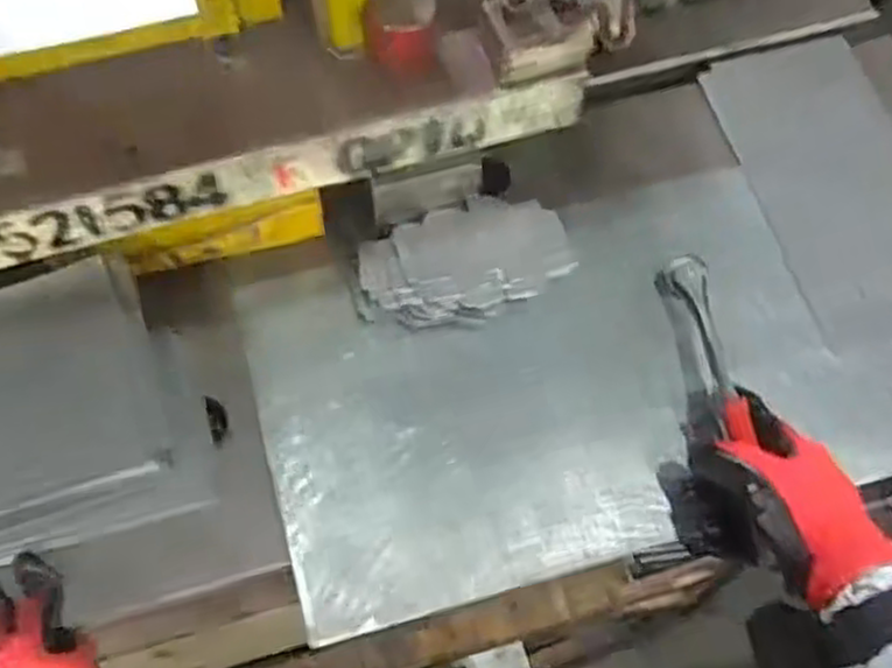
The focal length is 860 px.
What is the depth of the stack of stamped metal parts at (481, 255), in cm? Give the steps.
Opposite edges: (360, 306), (563, 224)
Real size ≈ 15.3 cm
Size in pixels = √((563 − 360)² + (306 − 224)²) = 219 px
Distance = focal length × real size / size in pixels = 860 × 15.3 / 219 = 60.1 cm
